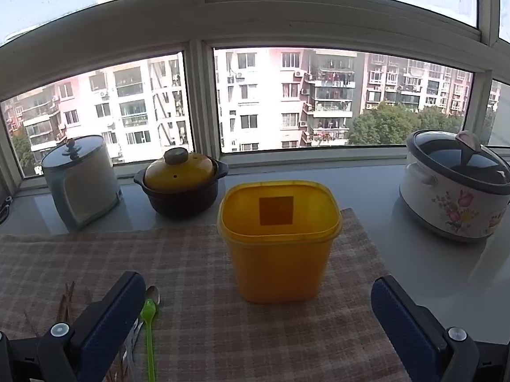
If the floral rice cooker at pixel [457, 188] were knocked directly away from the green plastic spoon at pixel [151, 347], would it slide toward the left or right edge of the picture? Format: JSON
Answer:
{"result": "right"}
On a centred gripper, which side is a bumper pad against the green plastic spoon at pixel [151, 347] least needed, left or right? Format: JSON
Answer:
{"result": "right"}
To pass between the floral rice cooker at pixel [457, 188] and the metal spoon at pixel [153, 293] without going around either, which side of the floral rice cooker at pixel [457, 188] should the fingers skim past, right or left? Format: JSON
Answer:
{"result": "left"}
